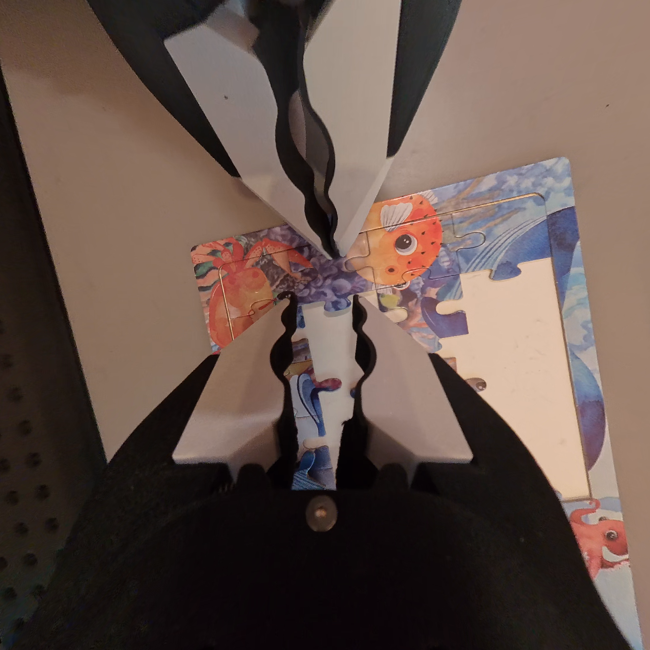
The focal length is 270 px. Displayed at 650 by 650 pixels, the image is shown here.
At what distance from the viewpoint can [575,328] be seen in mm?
147

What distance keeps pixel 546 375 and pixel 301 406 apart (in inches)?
5.54

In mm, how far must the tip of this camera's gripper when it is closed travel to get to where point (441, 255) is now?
69

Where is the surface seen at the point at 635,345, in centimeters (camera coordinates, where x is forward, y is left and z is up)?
(14.4, -16.4, -1.1)

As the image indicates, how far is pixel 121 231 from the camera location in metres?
0.177

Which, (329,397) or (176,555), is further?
(329,397)

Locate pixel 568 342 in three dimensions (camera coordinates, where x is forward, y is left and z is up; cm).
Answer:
(14.8, -13.2, -0.9)

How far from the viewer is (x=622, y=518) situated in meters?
0.150

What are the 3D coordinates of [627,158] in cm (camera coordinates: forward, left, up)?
(13.9, -15.4, 8.5)

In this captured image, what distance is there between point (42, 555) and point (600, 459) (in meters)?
0.342

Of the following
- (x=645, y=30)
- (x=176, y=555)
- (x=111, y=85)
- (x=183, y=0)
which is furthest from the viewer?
(x=111, y=85)

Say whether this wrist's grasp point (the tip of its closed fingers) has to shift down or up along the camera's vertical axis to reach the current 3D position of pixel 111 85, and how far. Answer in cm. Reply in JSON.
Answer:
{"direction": "up", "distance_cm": 13.5}

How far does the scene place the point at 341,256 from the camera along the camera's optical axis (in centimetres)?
15.9

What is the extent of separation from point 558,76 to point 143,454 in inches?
9.40

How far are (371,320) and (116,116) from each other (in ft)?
0.679

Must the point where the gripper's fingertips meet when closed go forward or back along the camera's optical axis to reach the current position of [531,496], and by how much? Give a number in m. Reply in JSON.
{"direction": "back", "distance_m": 0.097}

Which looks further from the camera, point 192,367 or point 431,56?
point 192,367

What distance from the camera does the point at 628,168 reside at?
0.139 metres

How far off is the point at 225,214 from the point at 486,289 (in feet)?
0.523

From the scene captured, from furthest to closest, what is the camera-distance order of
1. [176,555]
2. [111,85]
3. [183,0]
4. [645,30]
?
[111,85], [645,30], [183,0], [176,555]

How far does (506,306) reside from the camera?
15.1 centimetres

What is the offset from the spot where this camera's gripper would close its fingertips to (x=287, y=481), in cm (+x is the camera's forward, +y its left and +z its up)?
(2.0, 2.4, -11.4)

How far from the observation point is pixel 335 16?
0.065 m

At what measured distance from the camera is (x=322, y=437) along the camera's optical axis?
16.9 centimetres

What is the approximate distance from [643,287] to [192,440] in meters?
0.217

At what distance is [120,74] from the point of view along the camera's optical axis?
0.169 m
